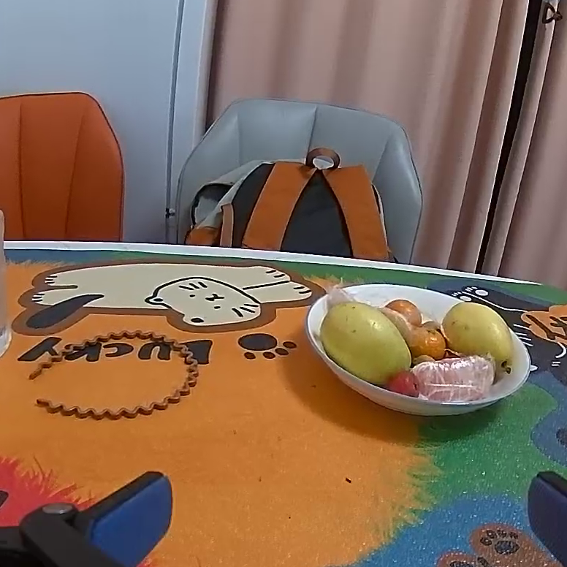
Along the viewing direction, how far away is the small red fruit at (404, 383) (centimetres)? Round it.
43
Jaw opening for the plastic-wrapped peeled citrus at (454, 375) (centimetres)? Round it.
4
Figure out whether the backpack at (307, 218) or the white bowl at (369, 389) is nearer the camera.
white bowl
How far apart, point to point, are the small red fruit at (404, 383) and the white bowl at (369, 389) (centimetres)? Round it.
3
